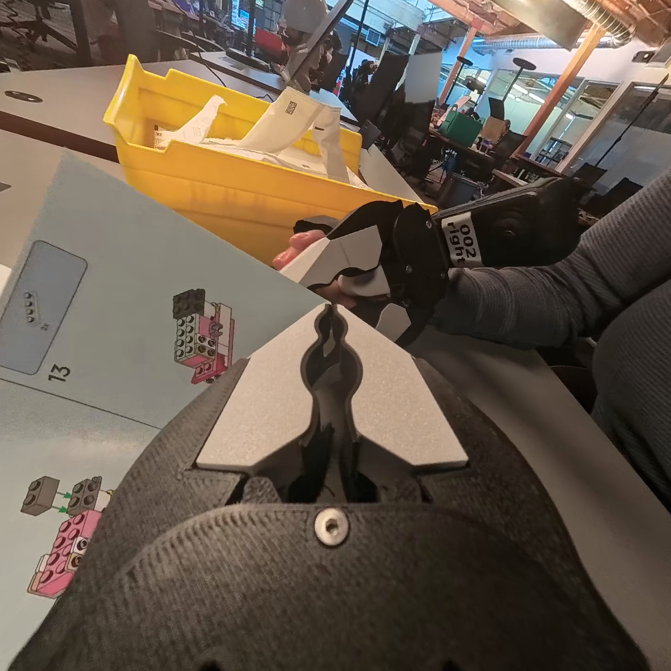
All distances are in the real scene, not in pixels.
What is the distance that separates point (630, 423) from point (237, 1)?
247.58 inches

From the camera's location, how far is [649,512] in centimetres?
22.8

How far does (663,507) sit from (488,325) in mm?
203

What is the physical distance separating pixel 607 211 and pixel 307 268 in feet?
13.57

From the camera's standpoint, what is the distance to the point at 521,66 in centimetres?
446.4

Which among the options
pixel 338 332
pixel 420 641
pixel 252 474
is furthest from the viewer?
pixel 338 332

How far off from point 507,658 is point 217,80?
4.544 ft

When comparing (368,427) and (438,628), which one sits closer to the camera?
(438,628)

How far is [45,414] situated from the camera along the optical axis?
0.456ft

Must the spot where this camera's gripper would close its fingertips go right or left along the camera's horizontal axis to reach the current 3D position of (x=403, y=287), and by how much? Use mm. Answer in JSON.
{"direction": "right", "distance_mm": 48}

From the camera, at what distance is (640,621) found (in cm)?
16.3

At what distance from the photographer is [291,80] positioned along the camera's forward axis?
0.67m

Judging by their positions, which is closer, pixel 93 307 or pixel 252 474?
pixel 252 474

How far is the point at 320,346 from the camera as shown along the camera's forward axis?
10.3cm

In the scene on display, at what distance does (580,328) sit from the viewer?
33.3 cm

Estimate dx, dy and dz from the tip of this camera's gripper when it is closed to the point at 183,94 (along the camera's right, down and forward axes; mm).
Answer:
(-169, -253, 161)

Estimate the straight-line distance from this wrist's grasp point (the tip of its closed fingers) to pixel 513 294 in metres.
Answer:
0.24

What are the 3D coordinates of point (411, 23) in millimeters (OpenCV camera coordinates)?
(1309, -5396, 4871)

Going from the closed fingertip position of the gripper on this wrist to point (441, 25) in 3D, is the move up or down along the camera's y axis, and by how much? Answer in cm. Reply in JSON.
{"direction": "up", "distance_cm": 547.6}

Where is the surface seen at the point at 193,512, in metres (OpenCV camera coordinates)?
(-0.028, 0.035, 0.056)

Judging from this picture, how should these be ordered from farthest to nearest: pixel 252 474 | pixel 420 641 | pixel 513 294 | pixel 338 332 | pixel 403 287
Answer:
pixel 513 294 → pixel 403 287 → pixel 338 332 → pixel 252 474 → pixel 420 641

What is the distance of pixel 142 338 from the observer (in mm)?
140

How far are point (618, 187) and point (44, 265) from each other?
438.2 centimetres

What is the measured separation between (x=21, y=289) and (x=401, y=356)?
0.16m

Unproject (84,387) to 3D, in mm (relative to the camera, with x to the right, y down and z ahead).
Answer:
(-130, 27, 146)

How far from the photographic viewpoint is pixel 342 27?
4163mm
